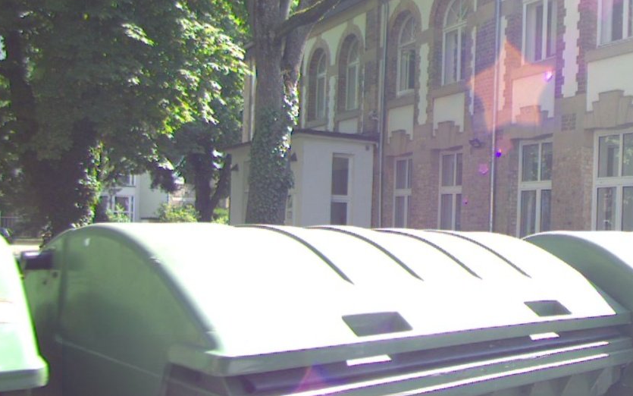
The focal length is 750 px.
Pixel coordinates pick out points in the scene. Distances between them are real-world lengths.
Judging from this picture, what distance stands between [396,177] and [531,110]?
6.03m

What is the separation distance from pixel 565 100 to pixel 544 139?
1.55m

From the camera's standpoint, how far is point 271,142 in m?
11.1

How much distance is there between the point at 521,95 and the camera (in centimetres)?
1433

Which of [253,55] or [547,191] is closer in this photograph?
[253,55]

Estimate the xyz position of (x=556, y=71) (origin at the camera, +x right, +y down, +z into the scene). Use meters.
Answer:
(4.44, -2.26, 13.39)

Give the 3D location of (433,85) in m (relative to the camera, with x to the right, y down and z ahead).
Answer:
(2.72, -2.51, 17.22)

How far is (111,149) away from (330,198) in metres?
8.73

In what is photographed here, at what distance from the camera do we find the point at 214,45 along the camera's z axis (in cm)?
1499

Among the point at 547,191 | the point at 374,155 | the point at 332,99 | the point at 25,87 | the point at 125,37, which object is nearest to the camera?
the point at 547,191

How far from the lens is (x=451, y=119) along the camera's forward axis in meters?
16.3

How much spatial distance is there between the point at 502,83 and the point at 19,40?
10.6m

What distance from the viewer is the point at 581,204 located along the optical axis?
504 inches

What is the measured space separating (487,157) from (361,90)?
608cm

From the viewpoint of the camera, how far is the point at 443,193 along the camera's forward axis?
57.5ft

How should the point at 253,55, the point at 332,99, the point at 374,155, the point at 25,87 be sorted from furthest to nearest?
the point at 332,99, the point at 374,155, the point at 25,87, the point at 253,55

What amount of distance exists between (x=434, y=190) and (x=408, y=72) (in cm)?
435

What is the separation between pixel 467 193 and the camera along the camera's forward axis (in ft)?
51.1

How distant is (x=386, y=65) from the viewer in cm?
1933

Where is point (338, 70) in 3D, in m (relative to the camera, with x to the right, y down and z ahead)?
(0.70, -3.53, 21.97)

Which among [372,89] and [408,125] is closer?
[408,125]

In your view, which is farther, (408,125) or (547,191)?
(408,125)

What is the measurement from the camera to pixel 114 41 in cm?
1417
